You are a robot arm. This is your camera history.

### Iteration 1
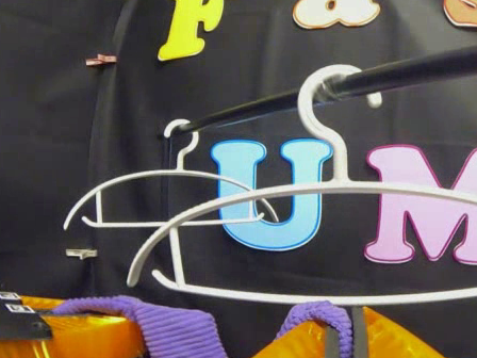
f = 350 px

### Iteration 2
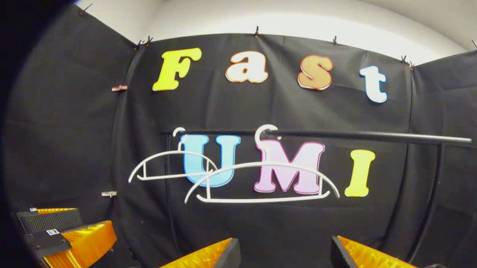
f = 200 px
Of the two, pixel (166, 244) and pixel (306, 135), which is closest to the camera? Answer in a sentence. In this photo, of pixel (166, 244) and pixel (306, 135), the one closer to the camera is pixel (306, 135).
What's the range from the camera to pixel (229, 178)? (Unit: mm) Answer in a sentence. The camera depth at pixel (229, 178) is 941 mm.
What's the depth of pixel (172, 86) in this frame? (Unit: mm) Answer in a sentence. Pixel (172, 86) has a depth from the camera of 1040 mm.
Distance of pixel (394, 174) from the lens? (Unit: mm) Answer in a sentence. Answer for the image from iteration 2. Pixel (394, 174) has a depth from the camera of 819 mm.
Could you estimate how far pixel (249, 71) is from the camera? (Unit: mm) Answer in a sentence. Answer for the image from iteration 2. Measured from the camera, pixel (249, 71) is 995 mm away.
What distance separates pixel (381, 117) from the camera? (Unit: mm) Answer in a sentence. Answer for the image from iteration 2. The camera's distance to pixel (381, 117) comes out to 868 mm.
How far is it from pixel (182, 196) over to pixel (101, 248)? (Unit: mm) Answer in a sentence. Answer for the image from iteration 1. The actual distance between pixel (182, 196) and pixel (101, 248) is close to 413 mm.
